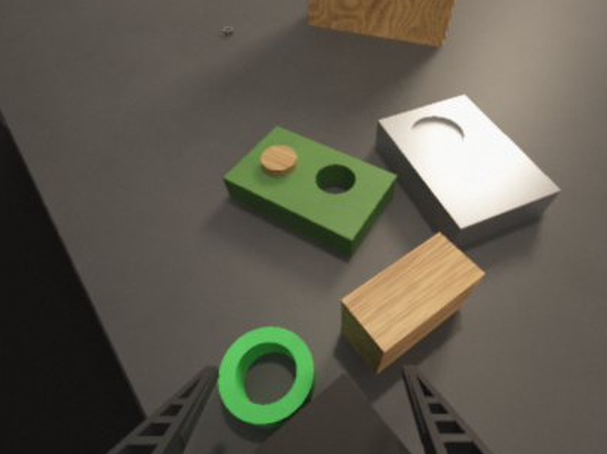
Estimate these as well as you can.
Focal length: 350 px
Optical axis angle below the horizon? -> Approx. 53°
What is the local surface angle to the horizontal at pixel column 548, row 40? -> Approx. 0°
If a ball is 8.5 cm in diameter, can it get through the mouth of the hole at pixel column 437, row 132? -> No
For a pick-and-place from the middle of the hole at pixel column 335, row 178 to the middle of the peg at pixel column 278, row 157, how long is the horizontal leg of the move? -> Approx. 4.4 cm
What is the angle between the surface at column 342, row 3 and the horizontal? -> Approx. 71°
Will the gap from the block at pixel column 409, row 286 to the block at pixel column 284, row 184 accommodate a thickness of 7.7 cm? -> No
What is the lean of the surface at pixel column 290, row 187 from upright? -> Approx. 90°
